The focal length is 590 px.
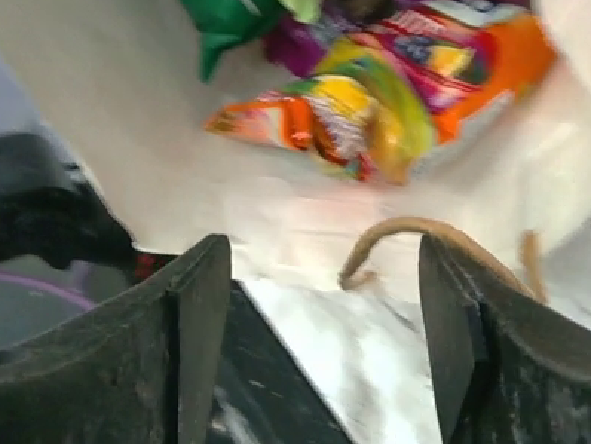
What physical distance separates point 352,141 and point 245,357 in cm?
25.2

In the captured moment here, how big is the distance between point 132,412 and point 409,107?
166 mm

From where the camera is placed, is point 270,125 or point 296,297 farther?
point 296,297

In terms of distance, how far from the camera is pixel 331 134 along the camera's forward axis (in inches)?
8.91

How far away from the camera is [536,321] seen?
0.087 meters

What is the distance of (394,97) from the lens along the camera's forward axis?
0.725ft

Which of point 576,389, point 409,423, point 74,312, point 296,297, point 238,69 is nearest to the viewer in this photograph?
point 576,389

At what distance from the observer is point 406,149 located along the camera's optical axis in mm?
223

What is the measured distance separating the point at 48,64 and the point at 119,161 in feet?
0.150

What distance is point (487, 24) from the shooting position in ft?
0.713

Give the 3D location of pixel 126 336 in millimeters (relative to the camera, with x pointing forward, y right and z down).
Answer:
(88, -24, 16)

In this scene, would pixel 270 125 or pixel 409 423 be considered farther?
pixel 409 423

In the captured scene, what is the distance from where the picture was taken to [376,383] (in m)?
0.365

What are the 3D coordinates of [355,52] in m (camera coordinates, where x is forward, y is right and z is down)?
(0.230, 0.024, -0.068)

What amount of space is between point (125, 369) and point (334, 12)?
206 millimetres

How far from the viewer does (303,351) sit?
403mm

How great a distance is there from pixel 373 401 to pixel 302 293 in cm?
8.7

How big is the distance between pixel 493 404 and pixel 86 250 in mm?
425

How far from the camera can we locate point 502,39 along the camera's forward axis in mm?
216

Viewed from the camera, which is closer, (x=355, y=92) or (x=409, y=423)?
(x=355, y=92)

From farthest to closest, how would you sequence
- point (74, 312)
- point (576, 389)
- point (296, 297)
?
point (74, 312), point (296, 297), point (576, 389)

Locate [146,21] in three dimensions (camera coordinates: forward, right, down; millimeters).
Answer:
(256, -65, -88)

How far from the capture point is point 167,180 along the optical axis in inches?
10.24
